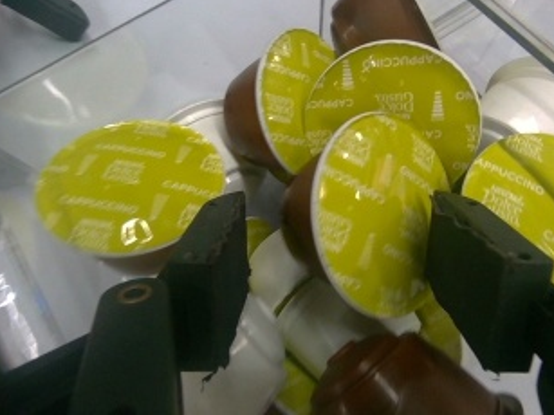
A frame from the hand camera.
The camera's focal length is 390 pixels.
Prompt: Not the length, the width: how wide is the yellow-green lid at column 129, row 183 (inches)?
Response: Approximately 2.0 inches.

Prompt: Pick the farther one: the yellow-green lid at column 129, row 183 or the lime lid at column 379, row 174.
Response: The more distant is the yellow-green lid.

